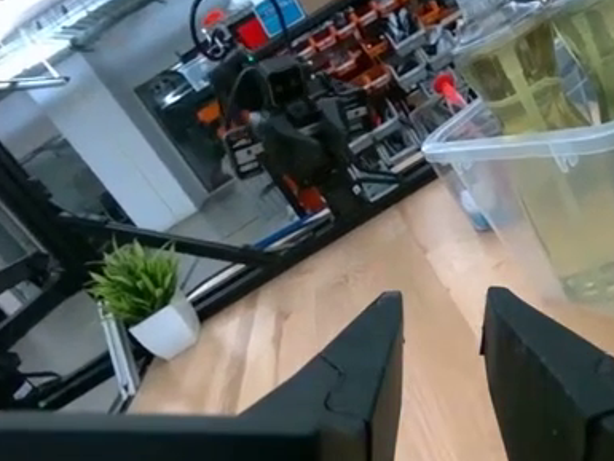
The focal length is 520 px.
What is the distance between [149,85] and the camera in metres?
5.326

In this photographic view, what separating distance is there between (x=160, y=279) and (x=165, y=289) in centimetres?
1.4

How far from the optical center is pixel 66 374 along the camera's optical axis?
0.923m

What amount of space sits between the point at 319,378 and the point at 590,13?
256 millimetres

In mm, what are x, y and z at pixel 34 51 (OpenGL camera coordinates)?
(-2440, 1624, -5061)

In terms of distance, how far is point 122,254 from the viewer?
742 mm

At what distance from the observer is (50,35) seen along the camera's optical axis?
192.53 inches

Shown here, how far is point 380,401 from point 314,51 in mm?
2382

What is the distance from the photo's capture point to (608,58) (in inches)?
9.68

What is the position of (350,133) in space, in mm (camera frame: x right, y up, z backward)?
(56, 122, -648)

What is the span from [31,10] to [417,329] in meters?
4.880

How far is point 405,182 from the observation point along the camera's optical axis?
0.749 meters

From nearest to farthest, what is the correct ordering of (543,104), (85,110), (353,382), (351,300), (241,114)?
(353,382), (543,104), (351,300), (241,114), (85,110)

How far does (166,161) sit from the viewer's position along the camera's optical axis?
5.486m

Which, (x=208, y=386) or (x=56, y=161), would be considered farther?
(x=56, y=161)

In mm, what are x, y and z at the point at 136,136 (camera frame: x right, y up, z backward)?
(-1665, 937, -5425)

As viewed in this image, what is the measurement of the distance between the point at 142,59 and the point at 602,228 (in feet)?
18.177

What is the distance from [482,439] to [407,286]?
0.230 metres

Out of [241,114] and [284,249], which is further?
[284,249]

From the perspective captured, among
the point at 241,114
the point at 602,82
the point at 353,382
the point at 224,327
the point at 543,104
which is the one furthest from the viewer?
the point at 224,327

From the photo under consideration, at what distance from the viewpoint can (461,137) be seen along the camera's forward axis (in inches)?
14.12

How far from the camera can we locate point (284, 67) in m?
0.600

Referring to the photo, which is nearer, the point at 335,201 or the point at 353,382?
the point at 353,382
